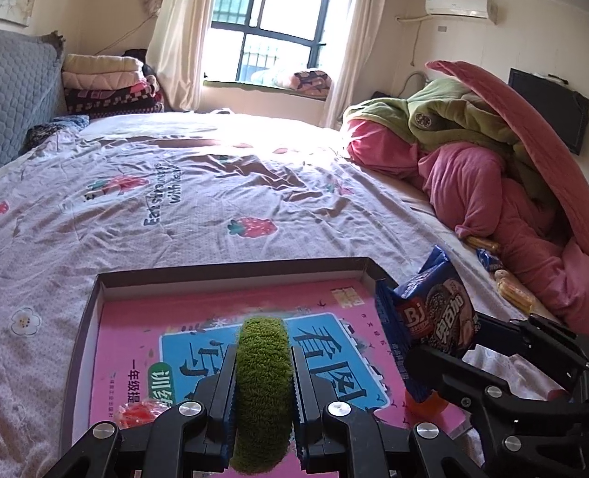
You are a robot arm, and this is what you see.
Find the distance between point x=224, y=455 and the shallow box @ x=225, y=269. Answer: 231 millimetres
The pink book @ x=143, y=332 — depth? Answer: 213 millimetres
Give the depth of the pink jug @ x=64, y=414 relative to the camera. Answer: I don't see a pink jug.
